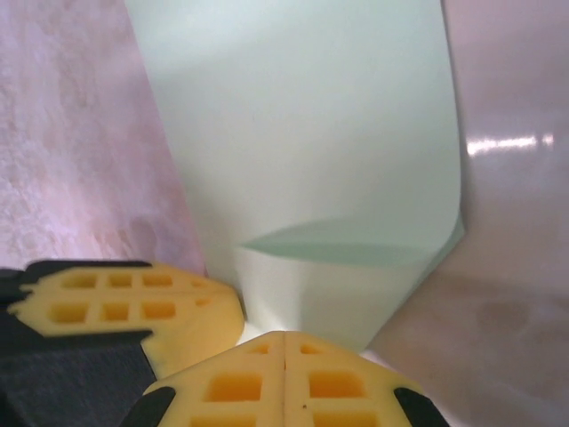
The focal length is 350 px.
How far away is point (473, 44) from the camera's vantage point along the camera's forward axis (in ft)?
0.20

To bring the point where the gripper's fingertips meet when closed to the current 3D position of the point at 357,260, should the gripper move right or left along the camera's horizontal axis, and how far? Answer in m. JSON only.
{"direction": "right", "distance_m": 0.018}

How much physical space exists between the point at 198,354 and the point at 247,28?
0.09 meters

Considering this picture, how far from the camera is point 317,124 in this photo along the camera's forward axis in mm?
86

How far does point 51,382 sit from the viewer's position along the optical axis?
0.260 feet

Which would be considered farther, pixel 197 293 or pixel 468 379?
pixel 197 293

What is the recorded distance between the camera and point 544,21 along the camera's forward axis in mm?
55

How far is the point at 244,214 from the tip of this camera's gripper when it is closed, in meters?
0.04

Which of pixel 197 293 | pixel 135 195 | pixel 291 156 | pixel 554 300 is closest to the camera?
pixel 554 300

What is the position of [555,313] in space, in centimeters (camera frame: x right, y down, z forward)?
(4.9, 1.7, 6.3)

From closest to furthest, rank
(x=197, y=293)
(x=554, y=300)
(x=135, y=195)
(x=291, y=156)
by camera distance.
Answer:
(x=554, y=300), (x=291, y=156), (x=197, y=293), (x=135, y=195)

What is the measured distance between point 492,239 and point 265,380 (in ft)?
0.17

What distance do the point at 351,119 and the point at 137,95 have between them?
0.10m

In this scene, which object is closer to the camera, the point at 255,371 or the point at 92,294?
the point at 255,371

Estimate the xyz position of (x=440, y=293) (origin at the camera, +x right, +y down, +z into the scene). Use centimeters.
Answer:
(3.4, 1.6, 7.6)

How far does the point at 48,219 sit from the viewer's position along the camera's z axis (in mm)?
259

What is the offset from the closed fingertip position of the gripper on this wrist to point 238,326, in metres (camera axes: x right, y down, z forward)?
(-0.017, 0.003, 0.028)

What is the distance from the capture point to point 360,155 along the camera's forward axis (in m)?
0.08

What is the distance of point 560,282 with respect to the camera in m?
0.06

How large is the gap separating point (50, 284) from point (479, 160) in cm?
11.9

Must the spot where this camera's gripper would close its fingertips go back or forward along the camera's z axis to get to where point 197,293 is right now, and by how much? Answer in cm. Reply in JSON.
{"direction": "forward", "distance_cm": 2.2}

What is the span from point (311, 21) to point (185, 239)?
91 millimetres

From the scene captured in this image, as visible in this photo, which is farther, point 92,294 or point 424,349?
point 92,294

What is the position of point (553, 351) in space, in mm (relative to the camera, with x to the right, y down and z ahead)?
(50, 25, 64)

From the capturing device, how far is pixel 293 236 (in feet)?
0.33

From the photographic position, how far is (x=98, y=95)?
0.523ft
